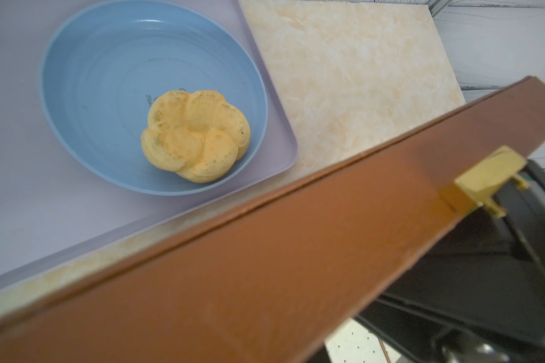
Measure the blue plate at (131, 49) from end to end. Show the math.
Physical size ≈ 19.0 cm
Opposite edges: (115, 183), (191, 10)
Apparent size = √((191 − 115)² + (183 − 10)²) = 189 px
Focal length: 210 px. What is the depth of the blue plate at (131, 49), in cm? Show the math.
Depth = focal length × physical size / apparent size = 210 × 19.0 / 189 = 21.1 cm
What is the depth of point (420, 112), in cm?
42.1
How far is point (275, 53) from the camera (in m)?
0.306
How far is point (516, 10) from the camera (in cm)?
43.3
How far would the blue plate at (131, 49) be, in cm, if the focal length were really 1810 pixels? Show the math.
Depth = focal length × physical size / apparent size = 1810 × 19.0 / 189 = 182.0 cm
